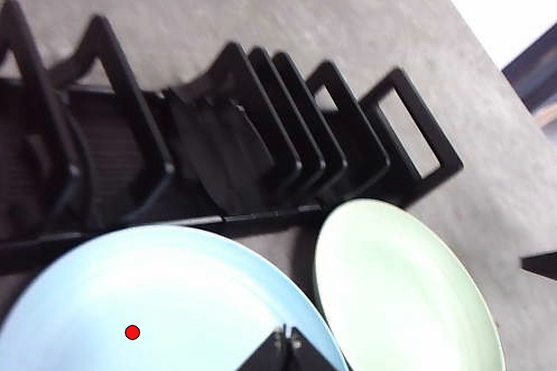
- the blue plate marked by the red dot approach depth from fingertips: 13 cm
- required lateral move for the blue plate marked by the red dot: left
